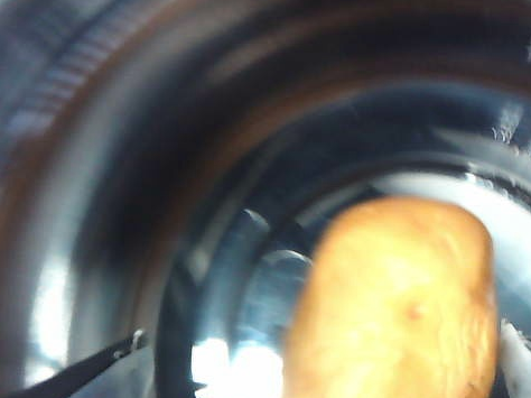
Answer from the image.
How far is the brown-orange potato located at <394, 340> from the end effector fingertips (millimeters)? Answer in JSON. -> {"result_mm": 27}
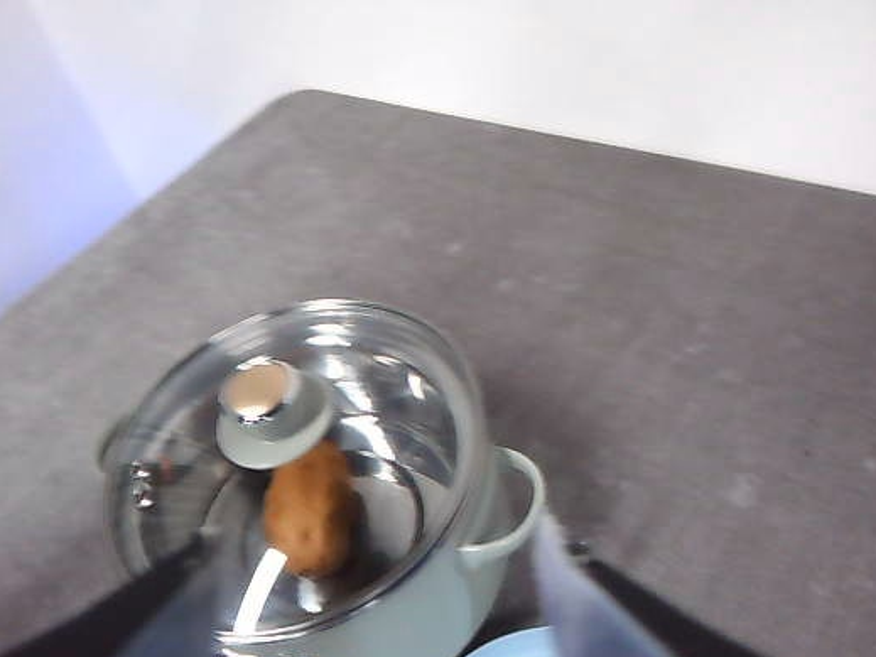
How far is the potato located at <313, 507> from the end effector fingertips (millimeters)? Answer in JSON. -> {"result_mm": 346}
